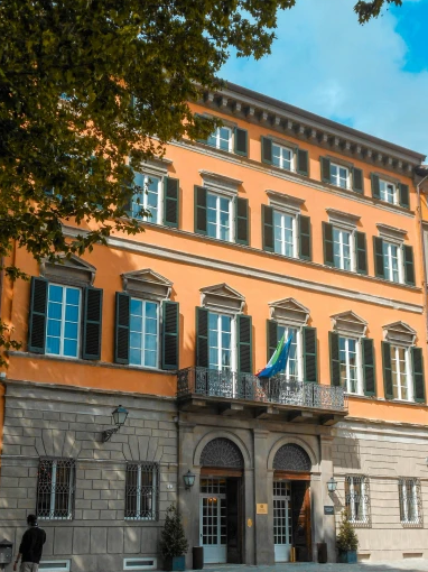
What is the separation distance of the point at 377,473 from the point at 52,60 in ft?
64.9

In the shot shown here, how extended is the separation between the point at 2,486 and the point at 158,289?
279 inches

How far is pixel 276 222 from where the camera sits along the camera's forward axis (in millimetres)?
26046

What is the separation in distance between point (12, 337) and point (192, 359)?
5422 millimetres

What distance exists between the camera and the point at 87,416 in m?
20.1

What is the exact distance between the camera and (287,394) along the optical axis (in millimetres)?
23571

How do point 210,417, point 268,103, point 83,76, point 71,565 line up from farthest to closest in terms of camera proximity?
point 268,103, point 210,417, point 71,565, point 83,76

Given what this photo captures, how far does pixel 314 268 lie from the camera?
26.4 meters

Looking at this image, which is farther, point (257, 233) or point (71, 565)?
point (257, 233)

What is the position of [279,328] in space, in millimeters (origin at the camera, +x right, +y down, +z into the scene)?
(2082, 1341, 24878)

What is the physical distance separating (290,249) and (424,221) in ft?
22.2

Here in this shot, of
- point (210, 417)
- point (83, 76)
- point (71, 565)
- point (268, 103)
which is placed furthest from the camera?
point (268, 103)

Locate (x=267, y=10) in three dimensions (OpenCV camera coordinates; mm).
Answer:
(847, -4396, 12711)

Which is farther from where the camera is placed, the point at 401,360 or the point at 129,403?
the point at 401,360

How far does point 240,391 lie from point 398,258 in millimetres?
9778

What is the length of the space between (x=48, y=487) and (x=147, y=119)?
9.68m

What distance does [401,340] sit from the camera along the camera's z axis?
27.9 metres

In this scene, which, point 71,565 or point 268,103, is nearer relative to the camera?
point 71,565

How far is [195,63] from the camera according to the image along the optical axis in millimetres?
13289

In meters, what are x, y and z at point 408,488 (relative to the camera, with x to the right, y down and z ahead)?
(6.65, 6.93, 26.73)

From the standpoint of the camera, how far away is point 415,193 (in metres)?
30.3

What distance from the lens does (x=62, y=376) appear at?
782 inches

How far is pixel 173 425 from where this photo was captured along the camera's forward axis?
21601 mm
